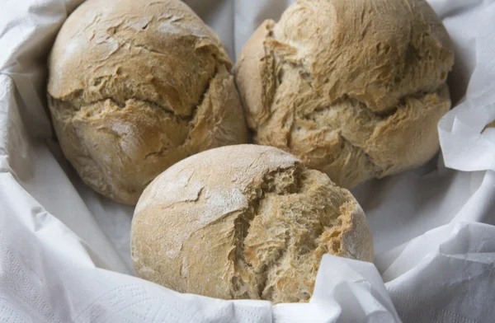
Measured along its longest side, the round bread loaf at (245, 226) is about 10 cm.
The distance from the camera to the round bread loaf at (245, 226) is 35 cm.
